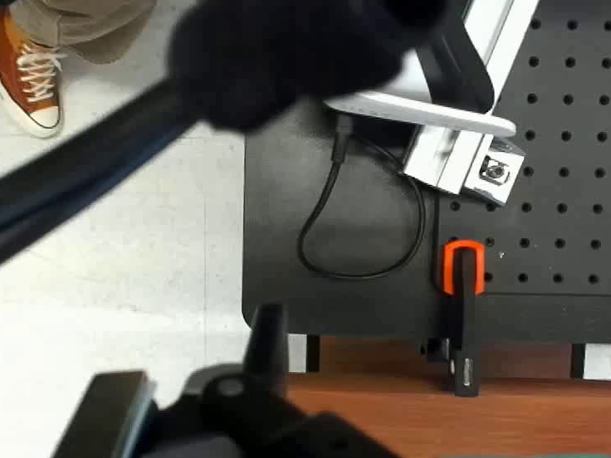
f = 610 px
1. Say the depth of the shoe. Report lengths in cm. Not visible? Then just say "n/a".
114.9 cm
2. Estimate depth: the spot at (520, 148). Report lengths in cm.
43.6 cm
